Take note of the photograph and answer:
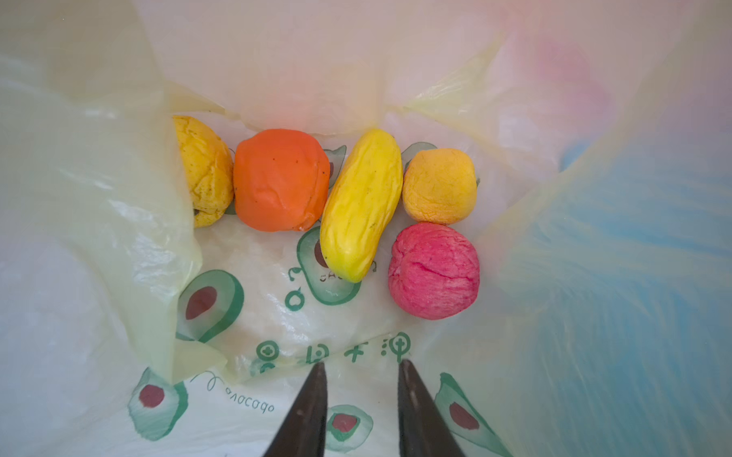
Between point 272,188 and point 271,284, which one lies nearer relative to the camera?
point 272,188

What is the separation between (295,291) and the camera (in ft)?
0.71

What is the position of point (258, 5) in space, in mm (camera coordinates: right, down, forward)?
(-126, -243, 306)

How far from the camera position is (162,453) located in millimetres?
169

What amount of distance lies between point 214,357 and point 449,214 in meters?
0.20

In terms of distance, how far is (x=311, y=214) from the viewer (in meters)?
0.20

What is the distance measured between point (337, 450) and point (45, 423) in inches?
6.94

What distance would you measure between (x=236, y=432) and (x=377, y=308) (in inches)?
4.87

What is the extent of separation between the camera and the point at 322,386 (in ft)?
0.32

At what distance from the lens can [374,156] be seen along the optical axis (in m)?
0.21

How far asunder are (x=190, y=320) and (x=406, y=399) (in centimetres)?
17.6

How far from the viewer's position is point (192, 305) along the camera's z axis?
0.20m

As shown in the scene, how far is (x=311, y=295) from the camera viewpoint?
21.9 centimetres

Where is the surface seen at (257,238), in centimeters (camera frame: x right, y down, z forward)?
(-8.9, 0.7, 22.2)

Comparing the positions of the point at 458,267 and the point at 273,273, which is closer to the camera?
the point at 458,267

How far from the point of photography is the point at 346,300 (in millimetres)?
223

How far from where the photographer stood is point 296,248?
0.744 ft

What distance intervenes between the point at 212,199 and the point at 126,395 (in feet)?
0.42

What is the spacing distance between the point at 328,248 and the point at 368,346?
0.08 metres

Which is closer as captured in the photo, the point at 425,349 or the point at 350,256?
the point at 350,256

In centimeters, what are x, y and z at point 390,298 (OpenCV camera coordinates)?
(2.1, 5.5, 23.1)
